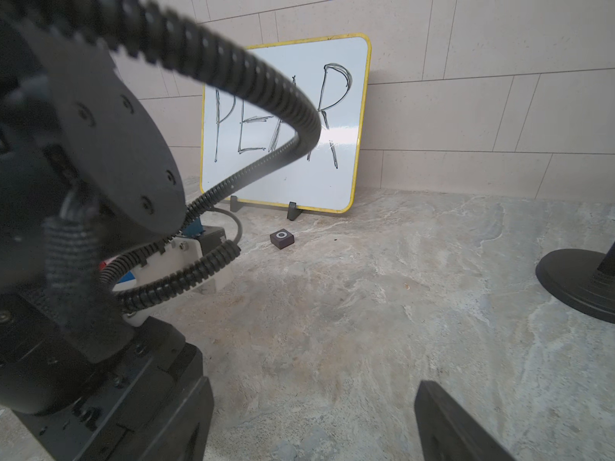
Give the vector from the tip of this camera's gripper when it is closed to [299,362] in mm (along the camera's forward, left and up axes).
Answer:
(166, 11, -71)

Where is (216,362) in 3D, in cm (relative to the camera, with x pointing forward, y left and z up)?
(26.7, 9.5, -12.9)

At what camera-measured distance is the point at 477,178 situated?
0.542 m

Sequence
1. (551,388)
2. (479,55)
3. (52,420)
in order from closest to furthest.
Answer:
1. (52,420)
2. (551,388)
3. (479,55)

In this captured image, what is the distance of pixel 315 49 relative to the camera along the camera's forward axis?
474 millimetres

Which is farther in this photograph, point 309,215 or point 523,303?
point 309,215

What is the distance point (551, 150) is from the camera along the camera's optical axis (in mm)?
480

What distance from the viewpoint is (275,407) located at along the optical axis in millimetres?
225

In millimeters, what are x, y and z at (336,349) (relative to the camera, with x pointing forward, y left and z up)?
(266, -31, -117)

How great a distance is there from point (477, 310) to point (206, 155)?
557mm

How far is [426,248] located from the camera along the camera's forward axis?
1.287 ft

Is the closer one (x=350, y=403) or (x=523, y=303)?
(x=350, y=403)

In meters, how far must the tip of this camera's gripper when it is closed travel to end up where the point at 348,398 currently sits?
0.161

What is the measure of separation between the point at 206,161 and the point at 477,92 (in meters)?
0.552

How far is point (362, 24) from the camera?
1.654 ft

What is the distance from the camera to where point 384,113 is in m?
0.557

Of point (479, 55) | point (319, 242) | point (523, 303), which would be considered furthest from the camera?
point (479, 55)

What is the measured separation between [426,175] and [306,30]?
0.377 m

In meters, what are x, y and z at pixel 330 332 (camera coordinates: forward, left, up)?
(0.284, -0.026, -0.108)

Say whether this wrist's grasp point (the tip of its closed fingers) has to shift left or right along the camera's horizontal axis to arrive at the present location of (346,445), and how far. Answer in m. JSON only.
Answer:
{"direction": "right", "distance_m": 0.028}

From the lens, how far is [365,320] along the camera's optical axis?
0.292 m

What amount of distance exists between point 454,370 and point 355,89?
415 mm

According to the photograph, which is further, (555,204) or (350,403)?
(555,204)

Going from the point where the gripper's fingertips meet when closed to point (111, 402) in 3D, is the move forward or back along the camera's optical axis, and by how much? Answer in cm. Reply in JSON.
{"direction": "forward", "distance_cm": 3.5}

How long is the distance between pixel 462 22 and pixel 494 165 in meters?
0.248

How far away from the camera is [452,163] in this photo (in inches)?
21.61
